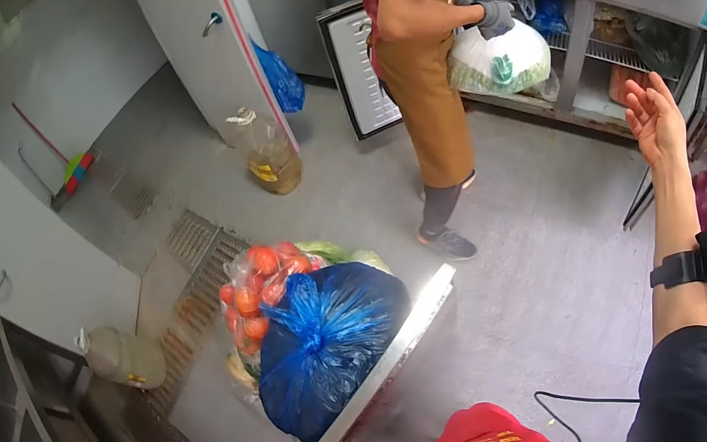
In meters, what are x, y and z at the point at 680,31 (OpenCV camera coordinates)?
(1.494, -0.818, 0.955)

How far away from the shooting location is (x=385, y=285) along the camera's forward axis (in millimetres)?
813

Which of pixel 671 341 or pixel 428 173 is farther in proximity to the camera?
pixel 428 173

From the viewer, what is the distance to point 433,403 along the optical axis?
1.259m

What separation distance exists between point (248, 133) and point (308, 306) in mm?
1104

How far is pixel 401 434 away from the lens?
4.146 ft

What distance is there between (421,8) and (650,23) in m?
1.291

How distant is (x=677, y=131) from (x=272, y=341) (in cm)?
84.6

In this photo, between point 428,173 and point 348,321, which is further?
point 428,173

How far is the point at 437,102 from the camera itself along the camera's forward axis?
89.2cm

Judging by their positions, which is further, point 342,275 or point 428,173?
point 428,173

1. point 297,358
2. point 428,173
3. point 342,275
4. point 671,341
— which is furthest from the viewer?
point 428,173

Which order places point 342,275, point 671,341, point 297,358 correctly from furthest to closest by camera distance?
1. point 342,275
2. point 297,358
3. point 671,341

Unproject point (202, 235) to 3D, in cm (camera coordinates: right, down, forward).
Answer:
(-90.0, 11.0, 201.2)

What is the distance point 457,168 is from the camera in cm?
107.7

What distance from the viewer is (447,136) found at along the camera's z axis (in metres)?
0.976

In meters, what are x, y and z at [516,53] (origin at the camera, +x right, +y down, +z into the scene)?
(0.429, -0.441, 0.808)

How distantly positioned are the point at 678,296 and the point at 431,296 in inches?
19.59

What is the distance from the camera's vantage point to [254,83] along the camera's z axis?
5.040ft

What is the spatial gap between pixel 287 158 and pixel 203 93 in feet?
2.224

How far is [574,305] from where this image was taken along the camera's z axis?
130.6 cm

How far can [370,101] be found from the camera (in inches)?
64.32

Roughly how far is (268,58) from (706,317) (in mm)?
1846
